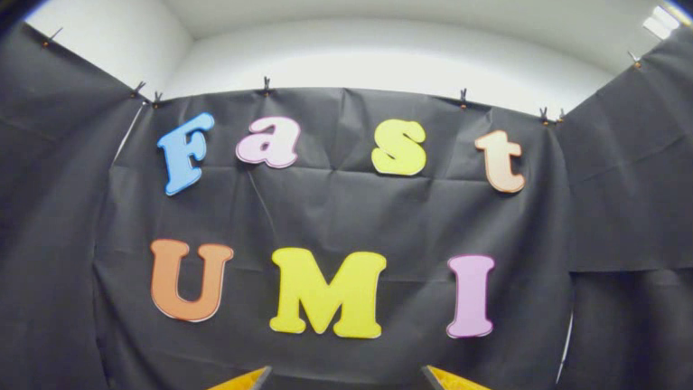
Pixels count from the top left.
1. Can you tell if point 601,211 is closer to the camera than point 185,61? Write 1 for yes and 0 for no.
1
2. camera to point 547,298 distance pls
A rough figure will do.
0.78 m
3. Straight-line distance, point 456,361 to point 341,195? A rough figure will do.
0.76 m
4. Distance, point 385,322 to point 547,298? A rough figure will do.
0.60 m
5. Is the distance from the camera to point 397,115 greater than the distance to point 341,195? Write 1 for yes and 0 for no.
1
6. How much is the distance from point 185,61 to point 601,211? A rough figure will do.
2.52 m
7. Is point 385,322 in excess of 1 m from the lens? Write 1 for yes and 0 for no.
0
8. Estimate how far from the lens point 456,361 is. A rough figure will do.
0.74 m
